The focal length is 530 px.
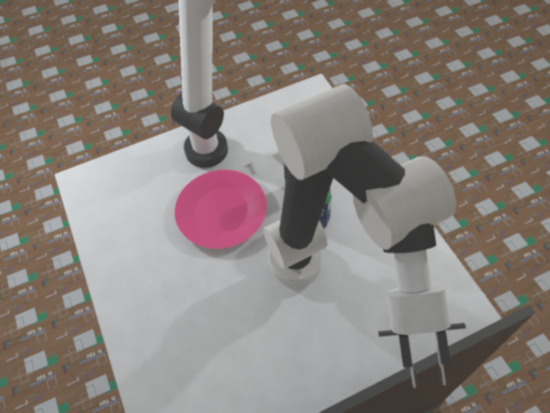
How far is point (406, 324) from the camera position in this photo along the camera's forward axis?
0.780m

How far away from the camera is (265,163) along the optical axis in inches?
58.58

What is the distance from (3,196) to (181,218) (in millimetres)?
1455

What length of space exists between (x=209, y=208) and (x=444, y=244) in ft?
2.020

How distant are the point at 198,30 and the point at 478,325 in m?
0.922

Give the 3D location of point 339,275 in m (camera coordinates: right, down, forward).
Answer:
(0.157, 0.170, 1.295)

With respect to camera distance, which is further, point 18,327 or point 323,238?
point 18,327

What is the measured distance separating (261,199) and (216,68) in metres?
1.598

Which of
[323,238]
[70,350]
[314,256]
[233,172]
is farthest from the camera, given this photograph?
[70,350]

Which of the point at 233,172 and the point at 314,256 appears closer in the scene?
the point at 314,256

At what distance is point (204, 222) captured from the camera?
1389 mm

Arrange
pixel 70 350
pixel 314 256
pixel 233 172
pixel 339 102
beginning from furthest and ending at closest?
pixel 70 350, pixel 233 172, pixel 314 256, pixel 339 102

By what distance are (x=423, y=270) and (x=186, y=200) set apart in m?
0.794

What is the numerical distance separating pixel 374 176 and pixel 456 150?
185.5cm

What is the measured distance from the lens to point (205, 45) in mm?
1209

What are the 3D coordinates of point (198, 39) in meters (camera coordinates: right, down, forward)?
(-0.172, -0.377, 1.189)

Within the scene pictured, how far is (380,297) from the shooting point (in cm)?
126.1

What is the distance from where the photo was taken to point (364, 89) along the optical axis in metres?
2.678

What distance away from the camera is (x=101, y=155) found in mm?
2531

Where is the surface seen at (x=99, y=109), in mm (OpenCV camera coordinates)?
(-897, -493, 2689)

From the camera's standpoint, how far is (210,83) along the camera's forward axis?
51.16 inches

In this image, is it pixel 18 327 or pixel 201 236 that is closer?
pixel 201 236

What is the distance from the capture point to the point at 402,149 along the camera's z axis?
246.5 cm
